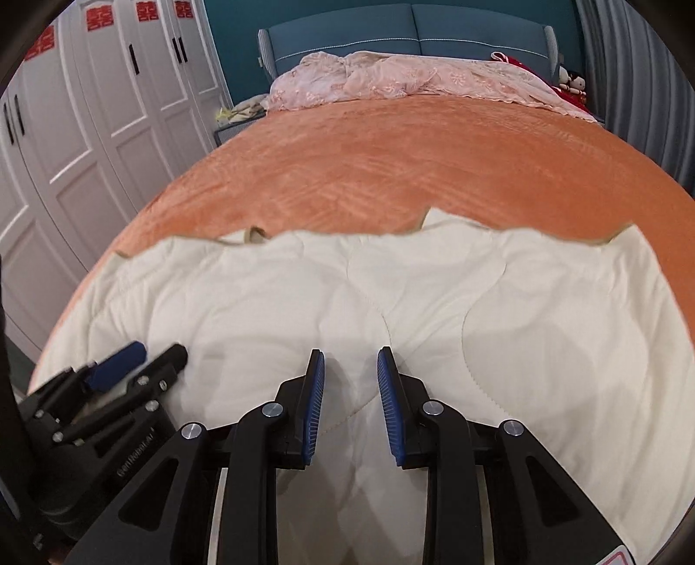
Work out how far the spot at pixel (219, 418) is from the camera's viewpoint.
The distance from the camera to the spot at pixel (219, 418) is 111 millimetres.
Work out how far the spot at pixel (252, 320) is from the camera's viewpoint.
The distance from the camera to the spot at pixel (252, 320) is 146 millimetres.
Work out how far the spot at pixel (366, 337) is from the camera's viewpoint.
The distance from the camera to the spot at pixel (366, 337) is 128 millimetres.
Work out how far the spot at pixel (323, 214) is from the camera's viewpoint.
The distance from the camera to the spot at pixel (323, 214) is 301 millimetres.
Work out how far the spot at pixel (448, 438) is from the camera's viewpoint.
The distance from the camera to the spot at pixel (448, 438) is 62 millimetres.
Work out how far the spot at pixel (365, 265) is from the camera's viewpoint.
The distance from the camera to the spot at pixel (365, 265) is 162 millimetres.
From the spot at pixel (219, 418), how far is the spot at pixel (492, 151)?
The distance of the spot at pixel (219, 418) from the spot at pixel (492, 151) is about 518 millimetres.
